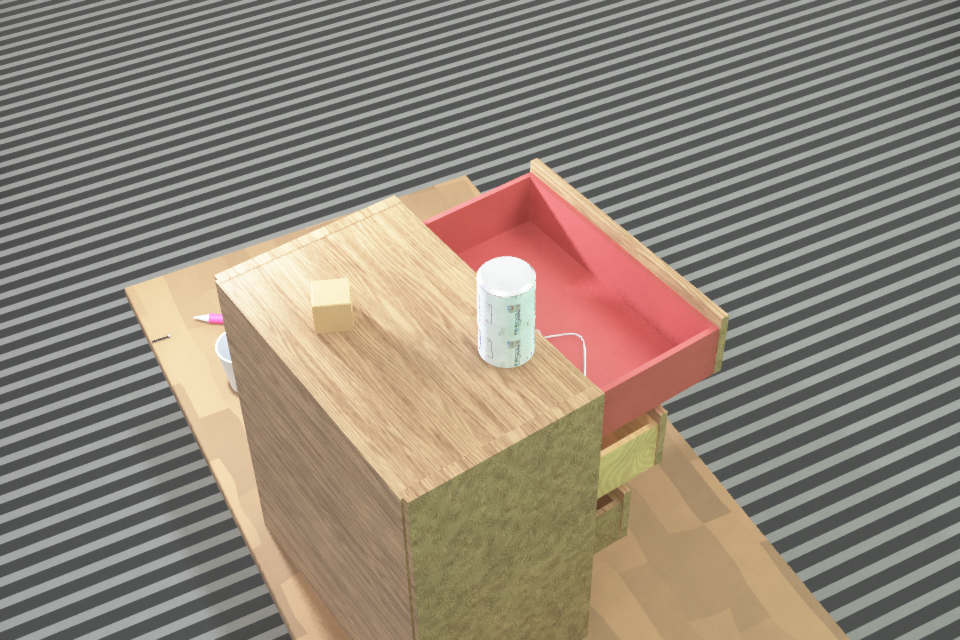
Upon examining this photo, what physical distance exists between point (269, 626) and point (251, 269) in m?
1.231

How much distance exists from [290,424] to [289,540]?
0.328 meters

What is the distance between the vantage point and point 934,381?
3.185m

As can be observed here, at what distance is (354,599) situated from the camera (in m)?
1.788

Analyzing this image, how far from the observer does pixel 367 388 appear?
5.135ft

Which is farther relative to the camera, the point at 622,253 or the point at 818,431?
the point at 818,431

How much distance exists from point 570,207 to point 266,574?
69.0cm

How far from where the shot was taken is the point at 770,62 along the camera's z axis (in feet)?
13.572

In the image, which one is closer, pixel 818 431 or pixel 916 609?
pixel 916 609

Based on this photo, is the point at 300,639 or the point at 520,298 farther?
the point at 300,639

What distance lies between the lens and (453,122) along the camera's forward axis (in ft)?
12.935

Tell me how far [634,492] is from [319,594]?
0.500m

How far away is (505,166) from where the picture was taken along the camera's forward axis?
3791 mm

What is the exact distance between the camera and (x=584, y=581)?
5.895ft

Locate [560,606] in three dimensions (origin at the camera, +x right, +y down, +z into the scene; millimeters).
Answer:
(106, 377, 1797)

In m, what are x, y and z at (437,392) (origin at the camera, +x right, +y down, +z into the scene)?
(-0.048, 0.083, 1.559)

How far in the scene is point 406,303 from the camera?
1.666m
